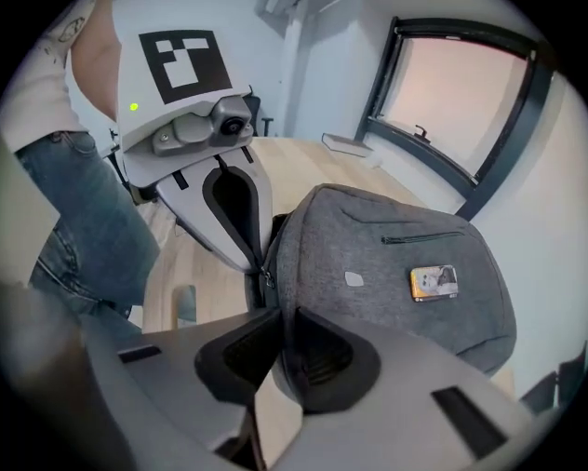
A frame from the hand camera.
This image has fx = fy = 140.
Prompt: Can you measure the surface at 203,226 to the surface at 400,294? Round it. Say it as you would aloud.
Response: Twenty-one centimetres

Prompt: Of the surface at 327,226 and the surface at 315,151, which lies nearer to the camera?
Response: The surface at 327,226

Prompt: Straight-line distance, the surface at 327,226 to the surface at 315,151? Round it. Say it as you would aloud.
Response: Forty-six centimetres

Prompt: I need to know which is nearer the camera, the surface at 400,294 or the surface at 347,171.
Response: The surface at 400,294

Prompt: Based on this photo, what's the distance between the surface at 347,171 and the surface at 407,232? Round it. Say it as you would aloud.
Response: Thirty-one centimetres

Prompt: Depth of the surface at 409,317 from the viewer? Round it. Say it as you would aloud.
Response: Thirteen centimetres

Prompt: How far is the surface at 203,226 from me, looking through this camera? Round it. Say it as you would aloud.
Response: Nine centimetres

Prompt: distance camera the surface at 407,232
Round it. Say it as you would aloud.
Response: Nineteen centimetres

